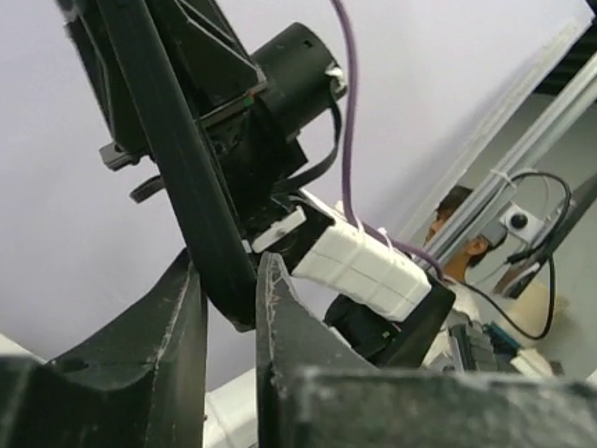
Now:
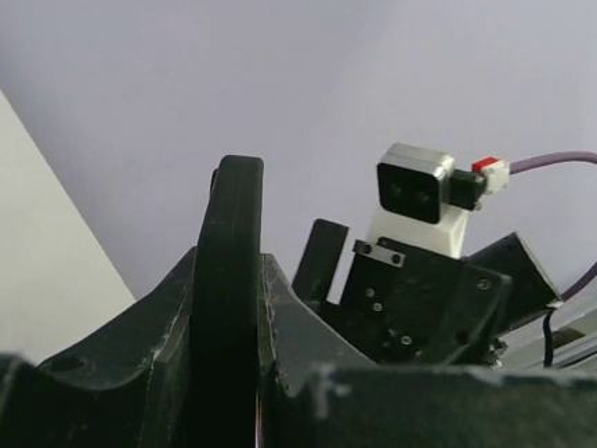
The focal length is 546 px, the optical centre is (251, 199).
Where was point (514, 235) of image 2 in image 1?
moved
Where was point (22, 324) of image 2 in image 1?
out of view
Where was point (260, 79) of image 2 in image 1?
[57, 46]
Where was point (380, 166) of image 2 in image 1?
moved
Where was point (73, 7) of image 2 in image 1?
out of view
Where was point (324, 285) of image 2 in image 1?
moved
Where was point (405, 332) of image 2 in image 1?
moved
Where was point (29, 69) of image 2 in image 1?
out of view
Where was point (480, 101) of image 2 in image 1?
out of view
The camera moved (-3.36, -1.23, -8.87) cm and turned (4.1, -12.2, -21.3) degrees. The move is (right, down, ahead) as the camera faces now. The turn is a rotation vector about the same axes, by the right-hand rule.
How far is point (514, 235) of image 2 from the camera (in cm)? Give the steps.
Match in image 1: it moved, so can't triangulate
Depth by eye ≈ 36.5 cm
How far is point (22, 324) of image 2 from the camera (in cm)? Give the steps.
Match in image 1: out of view, so can't triangulate
Depth by eye ≈ 60.3 cm
